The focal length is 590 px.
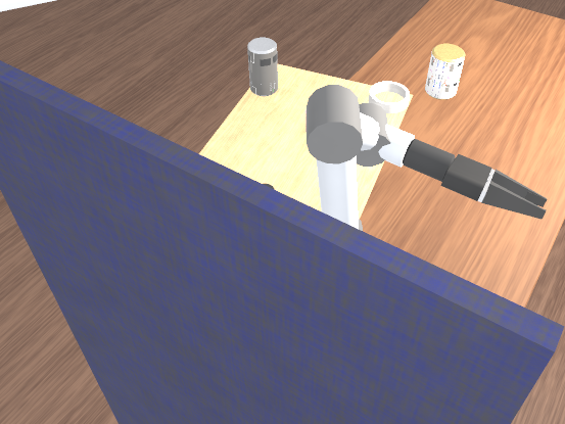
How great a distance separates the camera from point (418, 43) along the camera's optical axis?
1.537 meters

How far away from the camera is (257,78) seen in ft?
4.415

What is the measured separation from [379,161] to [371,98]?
0.442 metres

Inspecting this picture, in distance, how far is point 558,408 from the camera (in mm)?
1753

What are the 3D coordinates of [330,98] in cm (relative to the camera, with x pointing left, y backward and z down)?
(-6.1, -74.6, -14.4)

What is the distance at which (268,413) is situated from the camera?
2.189ft

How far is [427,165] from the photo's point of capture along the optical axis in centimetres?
90.1

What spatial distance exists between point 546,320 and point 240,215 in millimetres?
215

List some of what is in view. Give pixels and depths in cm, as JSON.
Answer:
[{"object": "can", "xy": [444, 71], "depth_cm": 130.9}]

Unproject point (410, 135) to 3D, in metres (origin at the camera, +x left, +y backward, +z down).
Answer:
(-0.200, -0.917, -0.120)

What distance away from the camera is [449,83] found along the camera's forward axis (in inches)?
52.43

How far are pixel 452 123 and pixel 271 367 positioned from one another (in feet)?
2.954

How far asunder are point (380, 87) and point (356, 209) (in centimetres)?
60.2

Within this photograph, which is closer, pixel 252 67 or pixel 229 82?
pixel 252 67

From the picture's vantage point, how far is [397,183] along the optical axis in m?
1.186

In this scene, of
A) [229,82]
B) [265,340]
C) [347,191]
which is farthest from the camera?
[229,82]

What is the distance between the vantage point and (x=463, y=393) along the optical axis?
417mm

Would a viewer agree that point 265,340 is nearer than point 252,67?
Yes
